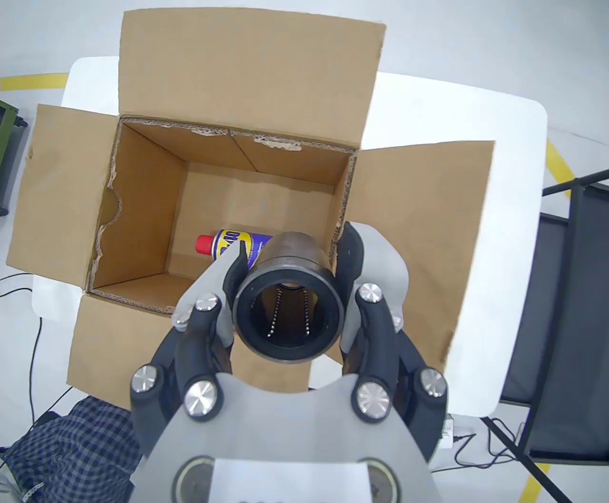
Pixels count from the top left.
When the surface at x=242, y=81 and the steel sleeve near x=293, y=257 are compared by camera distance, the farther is the surface at x=242, y=81.
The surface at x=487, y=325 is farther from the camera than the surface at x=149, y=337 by 0.124 m.
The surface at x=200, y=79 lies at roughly 0.249 m from the camera.
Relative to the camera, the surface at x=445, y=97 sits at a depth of 0.390 m.
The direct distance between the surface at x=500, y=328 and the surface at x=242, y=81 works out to 0.562 m.
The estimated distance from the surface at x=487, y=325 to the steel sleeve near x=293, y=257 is 0.469 m.
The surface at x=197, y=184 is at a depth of 0.425 m.
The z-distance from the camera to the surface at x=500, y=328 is 0.386 m.
